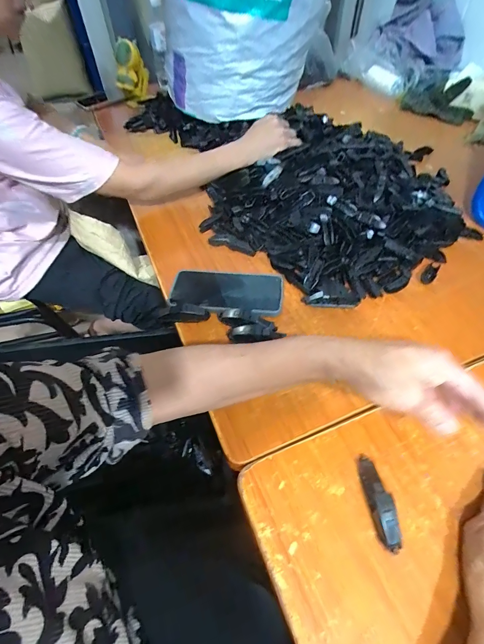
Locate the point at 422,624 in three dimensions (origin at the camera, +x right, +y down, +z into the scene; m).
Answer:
(0.146, 0.244, 0.268)

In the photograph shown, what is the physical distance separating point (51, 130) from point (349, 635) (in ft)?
2.288

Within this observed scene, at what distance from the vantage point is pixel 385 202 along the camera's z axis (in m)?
0.555

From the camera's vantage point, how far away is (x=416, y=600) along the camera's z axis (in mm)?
277

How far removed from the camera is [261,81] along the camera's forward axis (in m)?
0.688

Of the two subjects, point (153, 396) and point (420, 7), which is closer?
point (153, 396)

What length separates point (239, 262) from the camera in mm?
554

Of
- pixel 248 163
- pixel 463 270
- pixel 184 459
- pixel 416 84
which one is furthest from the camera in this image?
pixel 416 84

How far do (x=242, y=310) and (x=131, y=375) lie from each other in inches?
7.67

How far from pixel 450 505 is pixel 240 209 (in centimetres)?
50.7

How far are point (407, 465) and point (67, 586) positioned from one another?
1.044ft

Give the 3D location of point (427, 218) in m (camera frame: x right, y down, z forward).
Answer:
(0.312, -0.175, 0.559)

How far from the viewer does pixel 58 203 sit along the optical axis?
66.8 centimetres

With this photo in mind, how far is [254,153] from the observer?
638 millimetres

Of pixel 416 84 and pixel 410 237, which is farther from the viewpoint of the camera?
pixel 416 84

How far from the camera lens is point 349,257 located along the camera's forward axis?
1.681 ft

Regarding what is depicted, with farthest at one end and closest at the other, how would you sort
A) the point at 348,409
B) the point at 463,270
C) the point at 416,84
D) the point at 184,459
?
1. the point at 416,84
2. the point at 184,459
3. the point at 463,270
4. the point at 348,409

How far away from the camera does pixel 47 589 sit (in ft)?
0.725

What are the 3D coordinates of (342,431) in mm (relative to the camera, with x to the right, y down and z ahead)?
(111, 121, 366)

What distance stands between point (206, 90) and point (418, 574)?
82.2 cm

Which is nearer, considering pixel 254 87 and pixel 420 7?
pixel 254 87

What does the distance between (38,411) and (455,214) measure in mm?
714

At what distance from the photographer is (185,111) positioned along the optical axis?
2.565 ft
